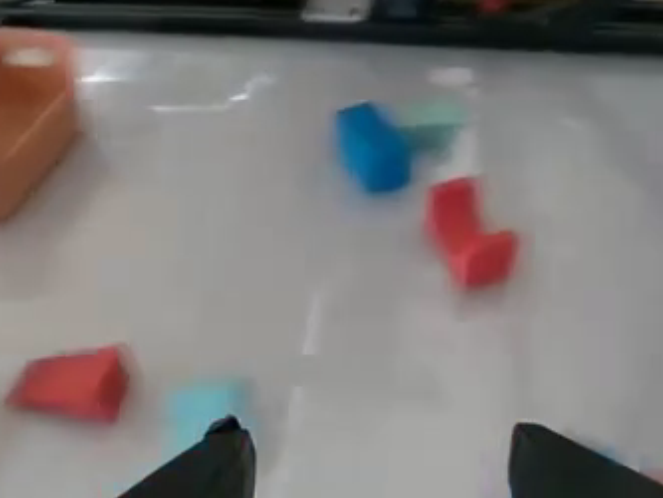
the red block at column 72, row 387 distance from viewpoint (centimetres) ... 30
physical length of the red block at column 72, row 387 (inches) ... 2
